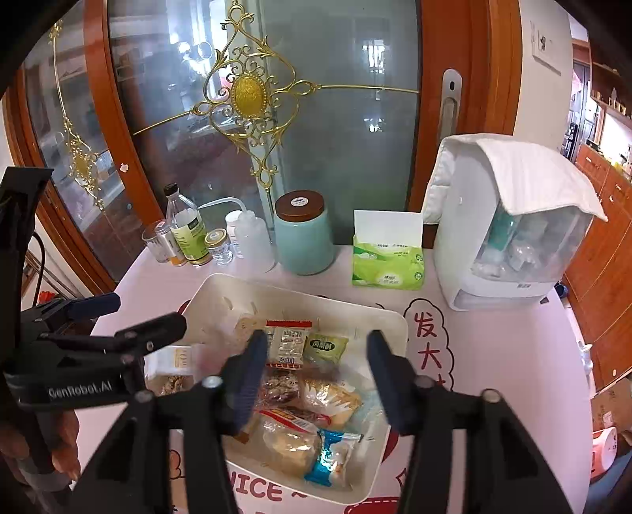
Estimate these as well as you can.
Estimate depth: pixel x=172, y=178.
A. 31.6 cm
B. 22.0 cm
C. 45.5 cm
C
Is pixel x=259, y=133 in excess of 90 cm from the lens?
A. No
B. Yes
A
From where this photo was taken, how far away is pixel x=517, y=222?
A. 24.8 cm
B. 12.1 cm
A
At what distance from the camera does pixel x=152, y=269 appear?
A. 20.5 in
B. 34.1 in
A
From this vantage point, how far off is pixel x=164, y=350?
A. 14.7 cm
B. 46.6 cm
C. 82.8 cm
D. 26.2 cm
D
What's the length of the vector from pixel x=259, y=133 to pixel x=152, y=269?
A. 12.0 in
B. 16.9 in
B
